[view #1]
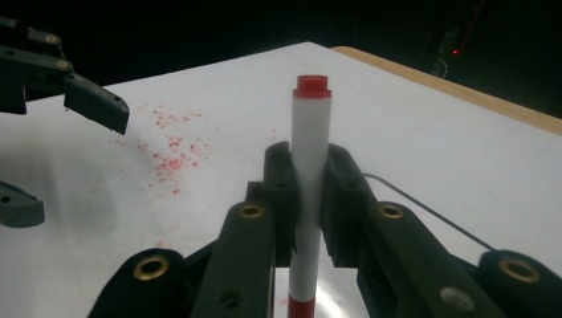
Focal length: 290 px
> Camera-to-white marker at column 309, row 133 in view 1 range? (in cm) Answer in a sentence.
It's about 8.3cm away.
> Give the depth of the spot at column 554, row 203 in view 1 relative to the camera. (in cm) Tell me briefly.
Close to 21.4cm.
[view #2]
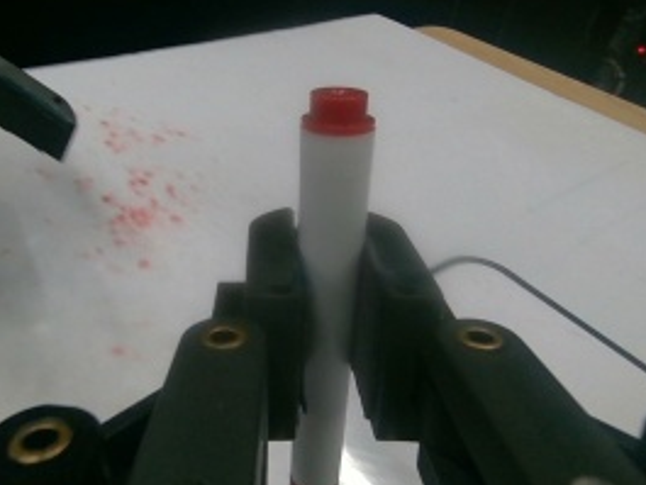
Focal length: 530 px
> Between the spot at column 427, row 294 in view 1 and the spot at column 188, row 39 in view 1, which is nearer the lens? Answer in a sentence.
The spot at column 427, row 294 in view 1 is in front.
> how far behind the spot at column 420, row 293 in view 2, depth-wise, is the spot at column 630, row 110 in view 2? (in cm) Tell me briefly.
Just about 37.1cm.
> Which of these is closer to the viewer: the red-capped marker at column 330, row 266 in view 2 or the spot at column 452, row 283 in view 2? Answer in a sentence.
The red-capped marker at column 330, row 266 in view 2 is the nearer one.
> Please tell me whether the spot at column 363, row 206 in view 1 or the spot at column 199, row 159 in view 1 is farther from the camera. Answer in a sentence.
The spot at column 199, row 159 in view 1, it's more distant.
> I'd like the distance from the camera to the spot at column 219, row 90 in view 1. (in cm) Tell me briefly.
34.1cm, roughly.
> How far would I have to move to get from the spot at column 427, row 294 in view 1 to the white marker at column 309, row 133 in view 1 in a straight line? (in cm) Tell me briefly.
roughly 4.9cm
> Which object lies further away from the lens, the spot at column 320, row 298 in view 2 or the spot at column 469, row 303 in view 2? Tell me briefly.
Looks like the spot at column 469, row 303 in view 2.
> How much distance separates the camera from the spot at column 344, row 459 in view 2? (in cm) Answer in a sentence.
It's 15.8cm away.
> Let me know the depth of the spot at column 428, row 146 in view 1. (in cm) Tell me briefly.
Approximately 26.7cm.
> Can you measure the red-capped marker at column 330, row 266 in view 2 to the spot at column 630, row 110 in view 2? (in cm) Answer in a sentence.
I'd say 44.9cm.
